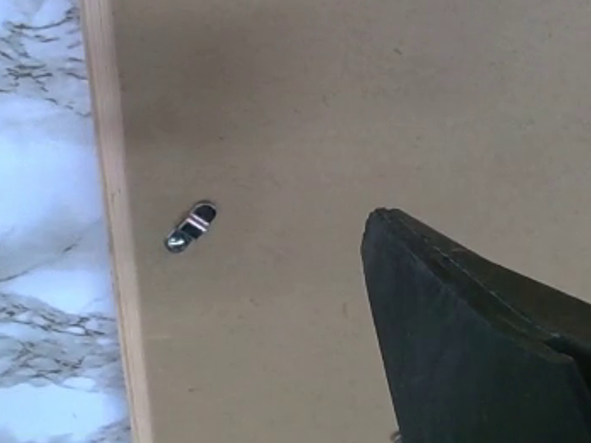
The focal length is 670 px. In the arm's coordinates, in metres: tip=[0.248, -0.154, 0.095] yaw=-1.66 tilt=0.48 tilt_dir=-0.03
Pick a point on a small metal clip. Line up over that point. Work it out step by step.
Small metal clip: pixel (197, 223)
Going straight down, the gripper lands at: (188, 103)
Gap right in the image ≈ 0.003 m
Gap up in the image ≈ -0.046 m
Image right, in the arm's axes = (cos(yaw), sin(yaw)) = (cos(-1.66), sin(-1.66)) = (-0.089, -0.996)
Image up, in the arm's axes = (-sin(yaw), cos(yaw)) = (0.996, -0.089)
Move = gap right · image right + gap up · image up = 0.003 · (-0.089, -0.996) + (-0.046) · (0.996, -0.089) = (-0.046, 0.001) m
New position = tip + move = (0.248, -0.154) + (-0.046, 0.001) = (0.202, -0.153) m
Distance to move = √((-0.046)² + 0.001²) = 0.046 m
Lined up before moving (within 0.02 m)? 0.046 ≥ 0.02, so no
